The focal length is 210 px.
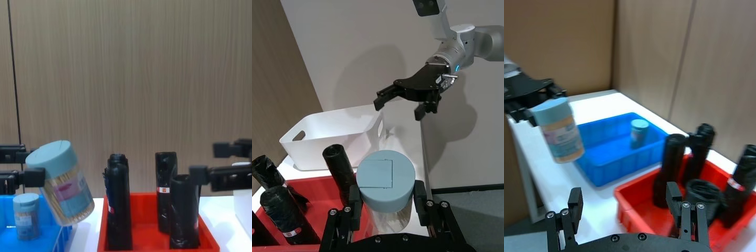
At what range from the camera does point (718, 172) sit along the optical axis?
1.499 ft

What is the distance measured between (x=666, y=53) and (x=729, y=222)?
0.535 metres

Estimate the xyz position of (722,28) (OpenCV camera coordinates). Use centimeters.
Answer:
(24.1, -25.4, 54.8)

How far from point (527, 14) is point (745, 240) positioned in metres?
0.866

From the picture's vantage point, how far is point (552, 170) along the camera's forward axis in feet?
1.626

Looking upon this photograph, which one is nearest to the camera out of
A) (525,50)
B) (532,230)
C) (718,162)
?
(718,162)

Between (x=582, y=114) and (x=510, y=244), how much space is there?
2.439ft

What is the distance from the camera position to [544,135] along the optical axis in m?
0.266

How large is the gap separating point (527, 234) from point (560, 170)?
73.1 centimetres

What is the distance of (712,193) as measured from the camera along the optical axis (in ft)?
0.894

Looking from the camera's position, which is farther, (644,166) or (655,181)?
(644,166)

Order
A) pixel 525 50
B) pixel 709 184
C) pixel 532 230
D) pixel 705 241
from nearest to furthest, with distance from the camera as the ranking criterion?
pixel 705 241 < pixel 709 184 < pixel 525 50 < pixel 532 230

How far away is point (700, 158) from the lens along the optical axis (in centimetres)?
44.4

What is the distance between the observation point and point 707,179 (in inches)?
19.02

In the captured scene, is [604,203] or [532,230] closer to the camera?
[604,203]

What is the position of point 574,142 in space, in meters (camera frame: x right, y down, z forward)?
(-0.076, 0.022, 0.276)

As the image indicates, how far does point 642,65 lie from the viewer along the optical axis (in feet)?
2.697

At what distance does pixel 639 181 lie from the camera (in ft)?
1.322

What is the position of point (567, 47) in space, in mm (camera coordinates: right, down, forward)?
(-250, -313, 810)

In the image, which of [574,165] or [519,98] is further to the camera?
[574,165]

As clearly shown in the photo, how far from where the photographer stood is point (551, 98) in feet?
1.078

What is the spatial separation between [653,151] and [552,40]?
573 millimetres

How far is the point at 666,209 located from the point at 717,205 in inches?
7.56
